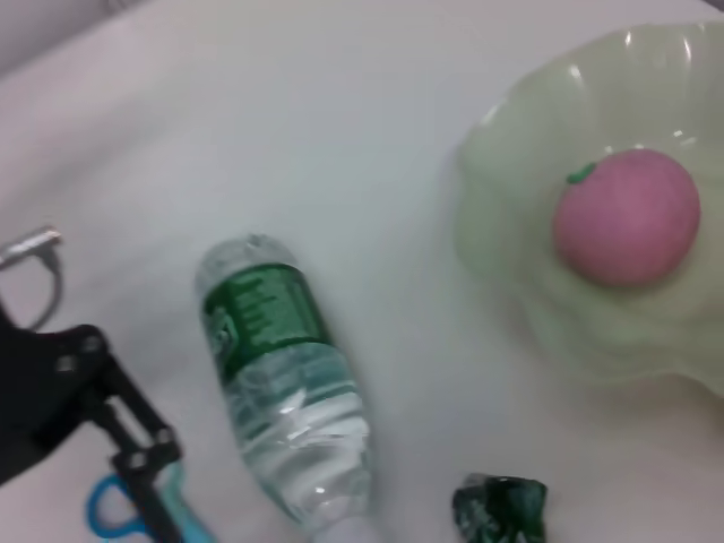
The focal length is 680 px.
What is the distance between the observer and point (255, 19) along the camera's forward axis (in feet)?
1.87

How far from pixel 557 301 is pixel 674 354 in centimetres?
5.8

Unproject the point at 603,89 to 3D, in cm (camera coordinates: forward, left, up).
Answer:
(37.7, -12.8, 10.0)

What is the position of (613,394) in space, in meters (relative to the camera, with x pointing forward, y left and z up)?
(0.319, -0.113, -0.056)

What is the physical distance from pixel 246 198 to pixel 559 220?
21.1 cm

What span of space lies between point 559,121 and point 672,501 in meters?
0.20

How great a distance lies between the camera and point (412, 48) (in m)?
0.50

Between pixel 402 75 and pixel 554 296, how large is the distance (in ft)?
0.71

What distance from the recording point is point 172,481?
34.4 cm

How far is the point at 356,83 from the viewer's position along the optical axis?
49.2cm

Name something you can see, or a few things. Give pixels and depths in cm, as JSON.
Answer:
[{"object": "bottle", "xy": [284, 390], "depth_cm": 29.7}, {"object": "plate", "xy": [510, 227], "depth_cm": 34.9}, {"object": "scissors", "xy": [114, 508], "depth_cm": 34.3}, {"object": "peach", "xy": [626, 215], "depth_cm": 30.8}]

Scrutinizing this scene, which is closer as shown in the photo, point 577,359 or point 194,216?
point 577,359

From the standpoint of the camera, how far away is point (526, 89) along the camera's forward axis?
36.7 cm

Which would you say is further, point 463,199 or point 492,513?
point 463,199

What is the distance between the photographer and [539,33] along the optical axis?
473 mm

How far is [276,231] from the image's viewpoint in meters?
0.43

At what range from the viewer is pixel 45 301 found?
1.446 feet

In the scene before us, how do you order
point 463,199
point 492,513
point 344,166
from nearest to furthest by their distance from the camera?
point 492,513
point 463,199
point 344,166
